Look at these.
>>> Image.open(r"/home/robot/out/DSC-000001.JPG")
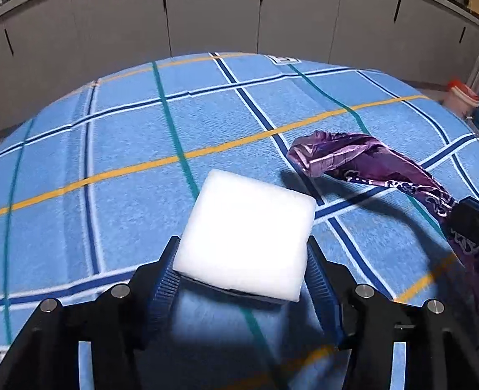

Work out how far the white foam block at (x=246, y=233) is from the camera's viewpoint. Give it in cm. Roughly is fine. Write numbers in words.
eleven centimetres
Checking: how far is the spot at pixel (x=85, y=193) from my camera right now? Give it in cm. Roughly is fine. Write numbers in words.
sixteen centimetres
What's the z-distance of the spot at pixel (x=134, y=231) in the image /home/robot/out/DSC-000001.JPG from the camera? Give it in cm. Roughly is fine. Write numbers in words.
fifteen centimetres
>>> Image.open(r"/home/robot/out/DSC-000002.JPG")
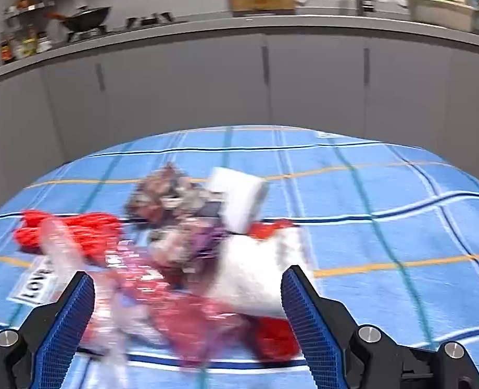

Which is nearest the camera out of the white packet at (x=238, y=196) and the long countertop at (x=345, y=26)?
the white packet
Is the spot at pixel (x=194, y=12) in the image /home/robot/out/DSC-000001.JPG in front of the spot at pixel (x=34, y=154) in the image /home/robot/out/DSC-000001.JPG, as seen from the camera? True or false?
false
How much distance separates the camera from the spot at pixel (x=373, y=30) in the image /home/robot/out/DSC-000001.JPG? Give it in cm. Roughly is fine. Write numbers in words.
one hundred eight centimetres
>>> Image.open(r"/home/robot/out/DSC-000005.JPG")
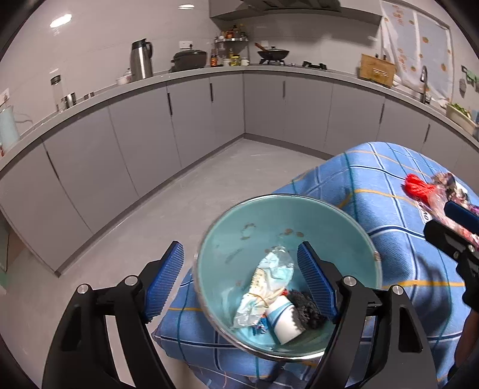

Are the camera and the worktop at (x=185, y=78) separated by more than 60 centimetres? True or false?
true
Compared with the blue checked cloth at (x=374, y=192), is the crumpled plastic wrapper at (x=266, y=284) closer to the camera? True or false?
false
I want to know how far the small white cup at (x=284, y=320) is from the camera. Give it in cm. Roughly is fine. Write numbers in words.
twenty-seven centimetres
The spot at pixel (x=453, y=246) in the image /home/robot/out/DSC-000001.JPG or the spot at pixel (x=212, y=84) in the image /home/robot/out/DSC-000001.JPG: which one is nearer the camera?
the spot at pixel (x=453, y=246) in the image /home/robot/out/DSC-000001.JPG
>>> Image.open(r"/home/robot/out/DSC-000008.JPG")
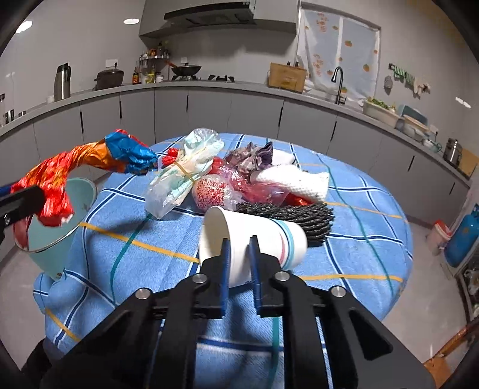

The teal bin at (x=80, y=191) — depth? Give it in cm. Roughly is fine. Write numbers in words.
thirty-one centimetres
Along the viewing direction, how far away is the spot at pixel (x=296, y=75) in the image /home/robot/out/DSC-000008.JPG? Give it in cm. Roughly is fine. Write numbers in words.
one hundred forty-four centimetres
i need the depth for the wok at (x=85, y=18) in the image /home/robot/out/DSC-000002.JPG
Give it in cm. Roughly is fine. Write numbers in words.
one hundred forty-six centimetres
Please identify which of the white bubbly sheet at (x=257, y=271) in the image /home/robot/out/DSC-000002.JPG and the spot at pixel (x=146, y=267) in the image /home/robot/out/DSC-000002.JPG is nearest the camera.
the white bubbly sheet at (x=257, y=271) in the image /home/robot/out/DSC-000002.JPG
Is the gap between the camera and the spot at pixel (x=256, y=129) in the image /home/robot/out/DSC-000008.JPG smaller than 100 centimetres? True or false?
false
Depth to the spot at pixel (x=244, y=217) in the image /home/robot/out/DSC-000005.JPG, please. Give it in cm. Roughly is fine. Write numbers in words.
twenty-seven centimetres
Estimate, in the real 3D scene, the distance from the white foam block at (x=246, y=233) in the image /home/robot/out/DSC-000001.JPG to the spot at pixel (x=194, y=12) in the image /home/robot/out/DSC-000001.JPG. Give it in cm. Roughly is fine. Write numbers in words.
one hundred fifteen centimetres
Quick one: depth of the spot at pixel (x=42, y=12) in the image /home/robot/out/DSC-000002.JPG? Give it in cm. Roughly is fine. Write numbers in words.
one hundred seventy-five centimetres
